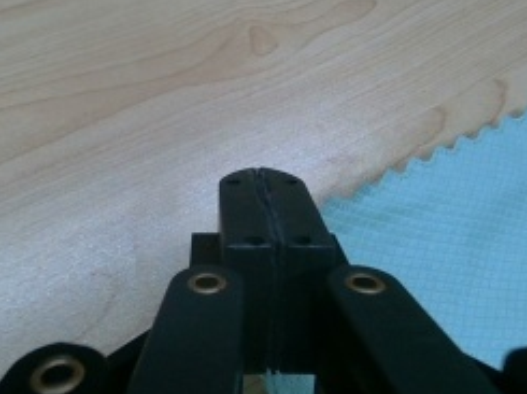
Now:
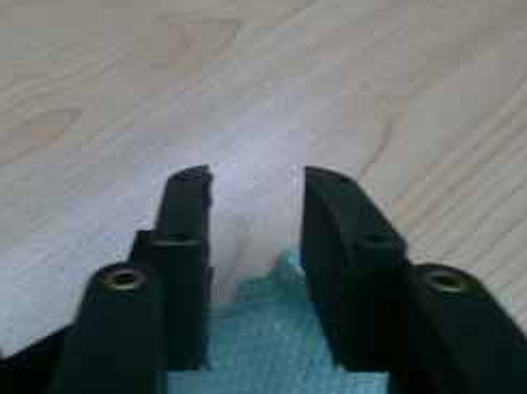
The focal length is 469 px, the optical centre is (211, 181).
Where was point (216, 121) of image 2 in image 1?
[470, 20]
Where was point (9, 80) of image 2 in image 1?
out of view
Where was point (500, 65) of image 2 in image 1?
out of view
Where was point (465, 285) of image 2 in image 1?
on the gripper
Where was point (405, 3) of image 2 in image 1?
out of view
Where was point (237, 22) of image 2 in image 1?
out of view
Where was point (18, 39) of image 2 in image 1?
out of view
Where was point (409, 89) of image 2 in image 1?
out of view
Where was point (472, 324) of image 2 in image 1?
on the gripper
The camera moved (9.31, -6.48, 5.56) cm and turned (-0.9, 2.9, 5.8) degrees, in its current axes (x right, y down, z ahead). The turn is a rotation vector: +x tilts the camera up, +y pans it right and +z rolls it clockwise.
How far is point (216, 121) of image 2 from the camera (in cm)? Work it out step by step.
In image 1: (470, 20)
Lens distortion: small
Without the rotation = (470, 20) rotated by (0.9, -2.9, -5.8) degrees = (424, -8)
Disparity in x = 424 - 216 = 208 px
Pixels from centre = 424 - 211 = 213 px
Depth = (focal length × move right - pixels from centre × move ahead) / disparity = (469 × 9.31 - 213 × 5.56) / 208 = (4366.39 - 1184.28) / 208 = 3182.11 / 208 = 15.3 cm
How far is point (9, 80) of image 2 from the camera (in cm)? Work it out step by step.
In image 1: out of view, so can't triangulate
Estimated depth ≈ 14.8 cm
